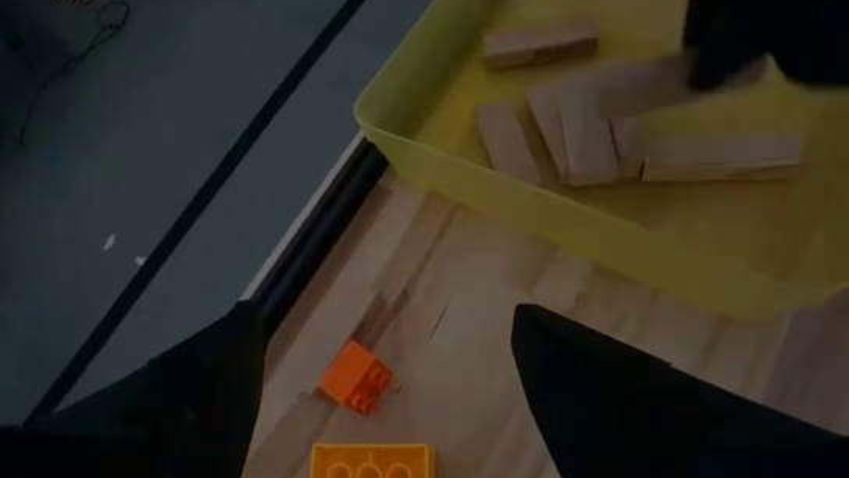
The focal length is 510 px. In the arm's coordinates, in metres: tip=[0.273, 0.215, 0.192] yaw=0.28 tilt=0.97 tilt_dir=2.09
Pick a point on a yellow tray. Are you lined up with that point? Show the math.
Yellow tray: pixel (735, 244)
Going straight down, the gripper lands at: (498, 467)
Offset right in the image ≈ 0.142 m
Offset up in the image ≈ 0.101 m
Image right, in the arm's axes = (cos(yaw), sin(yaw)) = (cos(0.28), sin(0.28)) = (0.961, 0.276)
Image up, in the arm's axes = (-sin(yaw), cos(yaw)) = (-0.276, 0.961)
Move = offset right × image right + offset up × image up = 0.142 × (0.961, 0.276) + 0.101 × (-0.276, 0.961) = (0.109, 0.136) m
New position = tip + move = (0.273, 0.215) + (0.109, 0.136) = (0.382, 0.351) m
Distance to move = √(0.109² + 0.136²) = 0.174 m
Lined up (within 0.02 m)? 0.174 ≥ 0.02, so no
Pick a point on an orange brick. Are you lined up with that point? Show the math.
Orange brick: pixel (358, 375)
Going straight down, the gripper lands at: (498, 467)
Offset right in the image ≈ -0.065 m
Offset up in the image ≈ 0.046 m
Image right, in the arm's axes = (cos(yaw), sin(yaw)) = (cos(0.28), sin(0.28)) = (0.961, 0.276)
Image up, in the arm's axes = (-sin(yaw), cos(yaw)) = (-0.276, 0.961)
Move = offset right × image right + offset up × image up = -0.065 × (0.961, 0.276) + 0.046 × (-0.276, 0.961) = (-0.075, 0.026) m
New position = tip + move = (0.273, 0.215) + (-0.075, 0.026) = (0.198, 0.241) m
Distance to move = √((-0.075)² + 0.026²) = 0.079 m
Lined up (within 0.02 m)? 0.079 ≥ 0.02, so no
